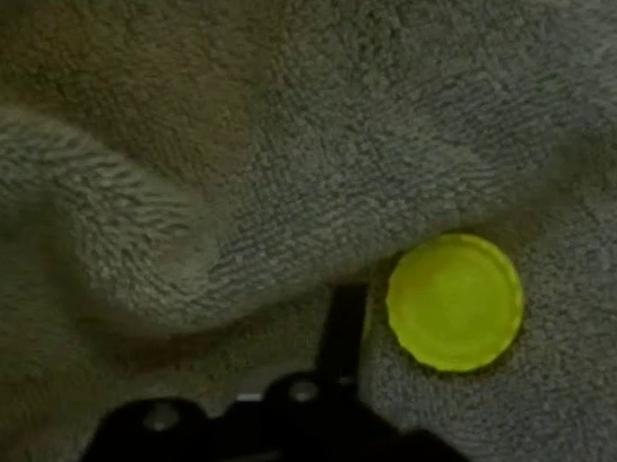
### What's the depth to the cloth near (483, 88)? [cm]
17.7 cm.

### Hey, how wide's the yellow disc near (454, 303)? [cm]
3.1 cm.

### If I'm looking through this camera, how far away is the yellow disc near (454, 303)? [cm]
18.4 cm.

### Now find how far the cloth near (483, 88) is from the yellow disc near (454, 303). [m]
0.047 m.

